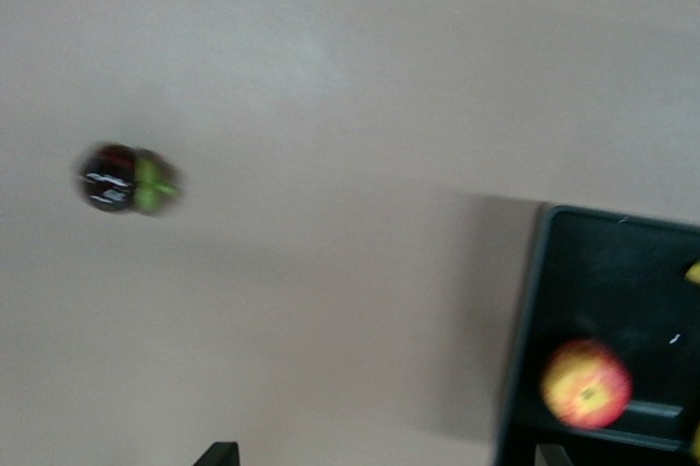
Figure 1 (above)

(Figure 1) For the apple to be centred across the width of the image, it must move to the left.
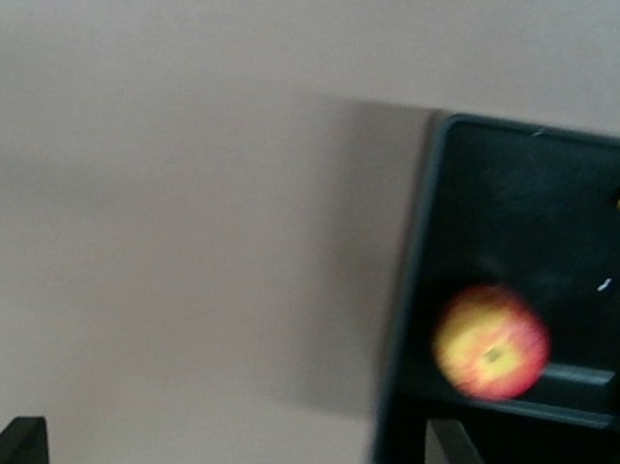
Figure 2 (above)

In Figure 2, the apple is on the right.
